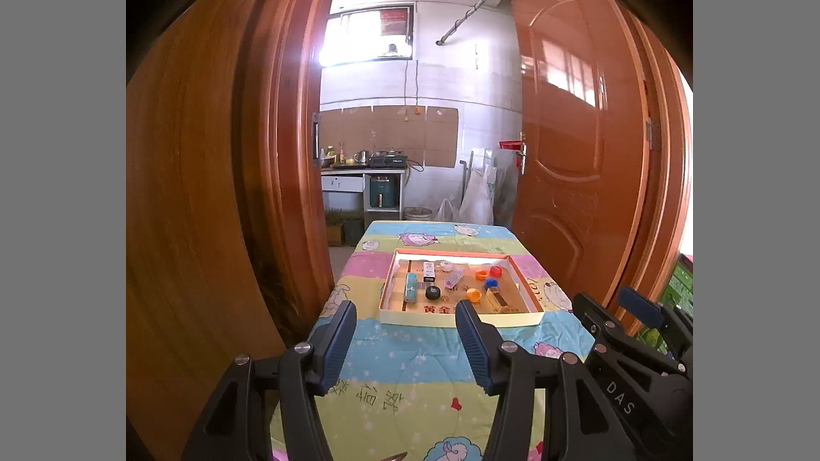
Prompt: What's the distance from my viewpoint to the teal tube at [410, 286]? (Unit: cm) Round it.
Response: 43 centimeters

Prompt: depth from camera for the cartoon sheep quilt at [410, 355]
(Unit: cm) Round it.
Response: 30 centimeters

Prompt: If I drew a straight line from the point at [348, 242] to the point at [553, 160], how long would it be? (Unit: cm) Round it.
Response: 185 centimeters

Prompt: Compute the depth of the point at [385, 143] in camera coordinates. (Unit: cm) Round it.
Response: 209 centimeters

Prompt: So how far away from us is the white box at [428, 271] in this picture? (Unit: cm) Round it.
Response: 48 centimeters

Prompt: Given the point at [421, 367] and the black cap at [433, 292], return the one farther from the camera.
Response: the black cap at [433, 292]

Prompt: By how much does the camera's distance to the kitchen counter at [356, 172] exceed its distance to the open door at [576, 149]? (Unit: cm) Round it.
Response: 113 centimeters

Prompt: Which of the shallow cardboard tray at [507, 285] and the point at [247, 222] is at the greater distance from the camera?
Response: the shallow cardboard tray at [507, 285]

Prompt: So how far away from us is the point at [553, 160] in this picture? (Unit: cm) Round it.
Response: 76 centimeters

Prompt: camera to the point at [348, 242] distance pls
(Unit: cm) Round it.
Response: 208 centimeters

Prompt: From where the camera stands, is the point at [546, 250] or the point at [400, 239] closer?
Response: the point at [400, 239]

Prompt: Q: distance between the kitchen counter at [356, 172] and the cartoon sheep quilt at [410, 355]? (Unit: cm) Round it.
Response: 169 centimeters

